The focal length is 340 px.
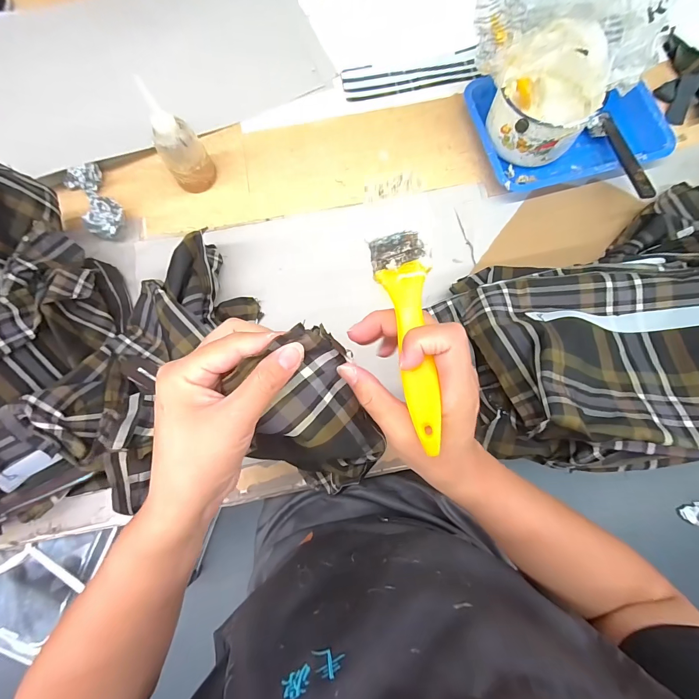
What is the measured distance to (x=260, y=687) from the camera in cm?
19.4

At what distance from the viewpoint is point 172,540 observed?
189mm

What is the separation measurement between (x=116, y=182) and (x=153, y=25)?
276mm

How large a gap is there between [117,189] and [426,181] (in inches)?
19.09

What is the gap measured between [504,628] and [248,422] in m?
0.209

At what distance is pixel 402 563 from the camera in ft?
0.953

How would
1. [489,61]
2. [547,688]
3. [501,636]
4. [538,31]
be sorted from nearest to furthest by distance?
[547,688]
[501,636]
[538,31]
[489,61]

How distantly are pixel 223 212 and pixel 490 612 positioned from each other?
1.898 ft

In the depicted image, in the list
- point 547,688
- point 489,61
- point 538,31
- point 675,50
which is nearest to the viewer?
point 547,688

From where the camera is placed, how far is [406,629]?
0.220 m

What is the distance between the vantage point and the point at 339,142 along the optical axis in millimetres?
560

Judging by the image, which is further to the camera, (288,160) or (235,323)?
(288,160)

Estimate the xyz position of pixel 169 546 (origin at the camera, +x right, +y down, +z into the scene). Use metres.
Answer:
(-0.100, 0.109, 0.190)

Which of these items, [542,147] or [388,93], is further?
[388,93]

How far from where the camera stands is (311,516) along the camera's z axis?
0.511 metres

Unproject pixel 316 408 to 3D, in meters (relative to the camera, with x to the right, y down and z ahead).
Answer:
(-0.022, 0.039, 0.228)

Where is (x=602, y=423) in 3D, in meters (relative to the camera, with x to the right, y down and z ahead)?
(0.222, 0.065, 0.301)

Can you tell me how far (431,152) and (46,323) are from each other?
58.1 cm

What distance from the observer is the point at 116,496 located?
0.231 metres

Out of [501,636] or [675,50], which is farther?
[675,50]

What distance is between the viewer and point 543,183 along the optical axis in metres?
0.509

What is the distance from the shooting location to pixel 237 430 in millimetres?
186

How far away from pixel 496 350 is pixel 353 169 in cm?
37.3
